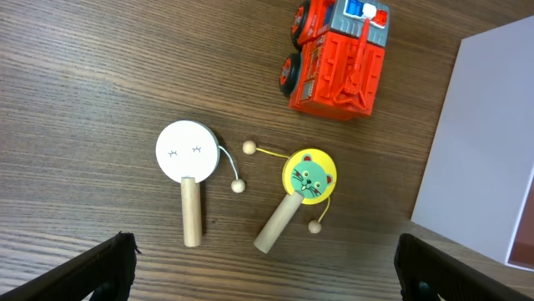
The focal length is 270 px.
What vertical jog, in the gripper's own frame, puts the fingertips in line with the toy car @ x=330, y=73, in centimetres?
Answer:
Shift 4.0 centimetres up.
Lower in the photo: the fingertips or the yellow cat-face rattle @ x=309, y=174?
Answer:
In the photo, the fingertips appear lower than the yellow cat-face rattle @ x=309, y=174.
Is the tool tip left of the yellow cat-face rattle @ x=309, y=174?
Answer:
Yes
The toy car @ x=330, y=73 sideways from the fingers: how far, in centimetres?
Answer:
Estimate: 4.1 centimetres right.
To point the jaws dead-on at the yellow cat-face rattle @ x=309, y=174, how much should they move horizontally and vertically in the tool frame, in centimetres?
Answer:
Shift 3.7 centimetres right and 5.2 centimetres down.
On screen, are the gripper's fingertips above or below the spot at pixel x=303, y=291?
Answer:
In the picture, the gripper's fingertips are above the spot at pixel x=303, y=291.
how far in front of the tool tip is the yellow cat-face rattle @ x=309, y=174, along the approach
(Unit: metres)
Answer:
0.136 metres along the approach axis.
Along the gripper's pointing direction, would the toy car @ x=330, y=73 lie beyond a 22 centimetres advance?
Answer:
No
